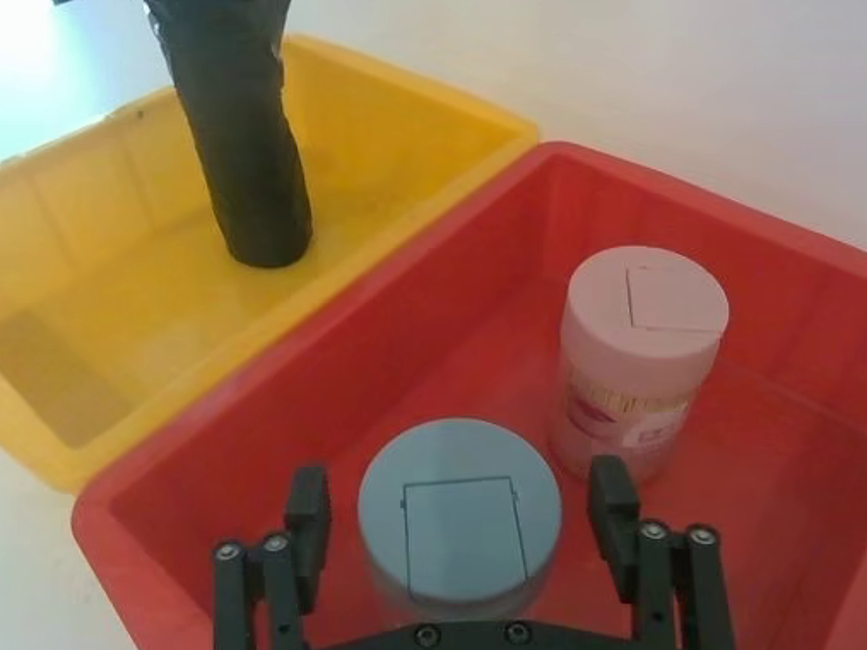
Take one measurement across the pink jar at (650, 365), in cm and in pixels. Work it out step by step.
True span ~ 4.6 cm
Edges: (559, 348), (707, 376)
Span in the image = sqrt((707 - 559)**2 + (376 - 348)**2) = 151 px
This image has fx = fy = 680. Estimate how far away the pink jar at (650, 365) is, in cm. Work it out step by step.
Depth = focal length * true span / span in the image = 680 * 4.6 / 151 = 20.7 cm
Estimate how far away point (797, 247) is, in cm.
24.7
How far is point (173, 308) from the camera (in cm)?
32.7
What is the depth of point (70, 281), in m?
0.339
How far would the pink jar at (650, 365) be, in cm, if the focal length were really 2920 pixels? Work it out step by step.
Depth = focal length * true span / span in the image = 2920 * 4.6 / 151 = 89.0 cm
